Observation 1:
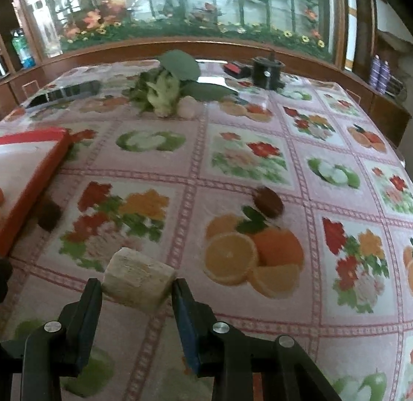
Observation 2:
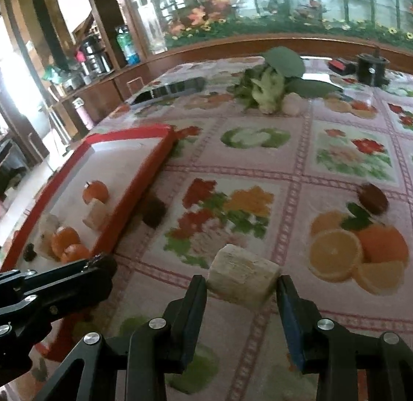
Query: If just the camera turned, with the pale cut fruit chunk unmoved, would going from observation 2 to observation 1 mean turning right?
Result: Yes.
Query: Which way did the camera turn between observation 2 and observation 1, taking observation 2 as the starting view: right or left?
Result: Right.
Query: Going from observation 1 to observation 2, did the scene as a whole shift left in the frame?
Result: No.
